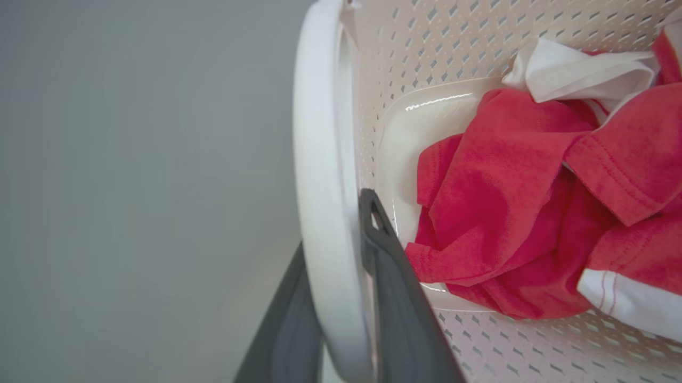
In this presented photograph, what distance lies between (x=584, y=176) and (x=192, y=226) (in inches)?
11.10

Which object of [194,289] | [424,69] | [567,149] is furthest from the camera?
[194,289]

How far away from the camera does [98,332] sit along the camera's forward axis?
0.23 m

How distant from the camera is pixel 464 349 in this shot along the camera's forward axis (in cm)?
15.3

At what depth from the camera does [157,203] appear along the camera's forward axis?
0.24 metres

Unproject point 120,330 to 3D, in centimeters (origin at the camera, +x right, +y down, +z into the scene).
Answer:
(-20.7, 14.0, 23.5)

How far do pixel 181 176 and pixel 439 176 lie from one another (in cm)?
22.2

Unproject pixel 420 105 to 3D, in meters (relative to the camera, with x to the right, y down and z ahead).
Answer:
(0.059, -0.058, 0.191)

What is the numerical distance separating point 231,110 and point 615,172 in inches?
10.53

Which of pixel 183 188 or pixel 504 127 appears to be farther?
pixel 183 188

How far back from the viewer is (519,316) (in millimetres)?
162

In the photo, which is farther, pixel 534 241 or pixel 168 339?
pixel 168 339

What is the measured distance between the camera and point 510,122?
15.1 cm

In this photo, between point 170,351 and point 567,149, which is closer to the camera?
point 567,149

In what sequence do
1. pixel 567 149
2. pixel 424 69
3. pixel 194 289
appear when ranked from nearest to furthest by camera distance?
1. pixel 567 149
2. pixel 424 69
3. pixel 194 289

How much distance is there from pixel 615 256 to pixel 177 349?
0.33m

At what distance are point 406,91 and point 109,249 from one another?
30.0 centimetres

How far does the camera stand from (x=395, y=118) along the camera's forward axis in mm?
192

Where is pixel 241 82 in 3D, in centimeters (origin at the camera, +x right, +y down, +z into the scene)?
(-9.2, -9.4, 24.2)

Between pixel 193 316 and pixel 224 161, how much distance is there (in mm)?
146

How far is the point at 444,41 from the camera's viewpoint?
0.16 m

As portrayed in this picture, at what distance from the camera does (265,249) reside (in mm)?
237

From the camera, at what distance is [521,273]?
152 millimetres
